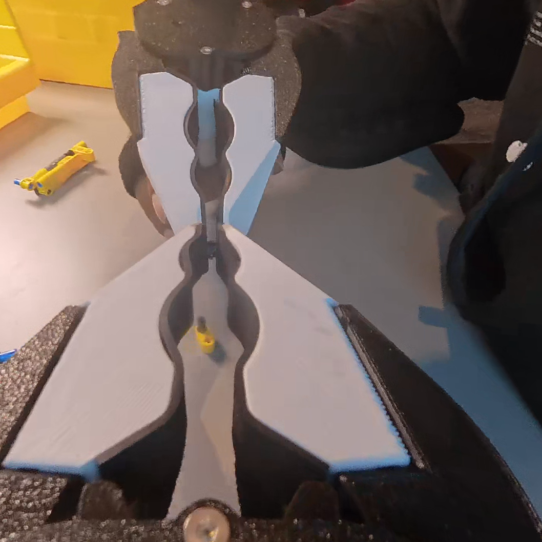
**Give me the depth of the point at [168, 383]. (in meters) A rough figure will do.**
0.07 meters.

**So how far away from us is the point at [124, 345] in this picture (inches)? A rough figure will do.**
3 inches.

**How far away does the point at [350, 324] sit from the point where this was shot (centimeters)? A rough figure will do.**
9 centimeters.

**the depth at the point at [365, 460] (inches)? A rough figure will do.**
3 inches.

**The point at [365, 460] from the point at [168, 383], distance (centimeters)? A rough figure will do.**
4 centimeters.

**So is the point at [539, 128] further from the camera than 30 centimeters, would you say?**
No.

